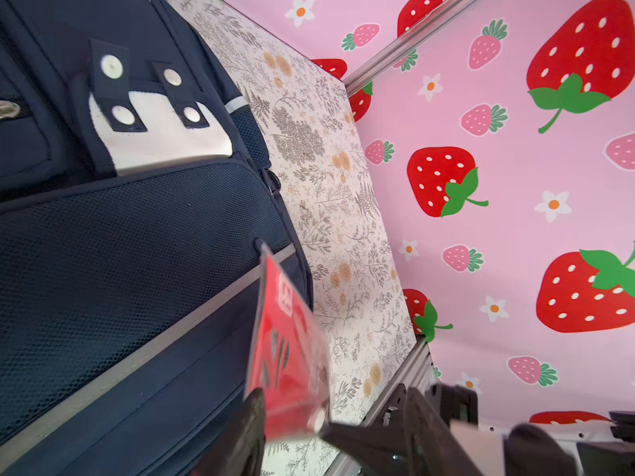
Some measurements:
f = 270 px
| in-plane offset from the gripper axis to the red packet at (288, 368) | left by 0.025 m and down by 0.032 m |
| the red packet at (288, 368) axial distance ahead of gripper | 0.042 m |
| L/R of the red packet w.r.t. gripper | left |
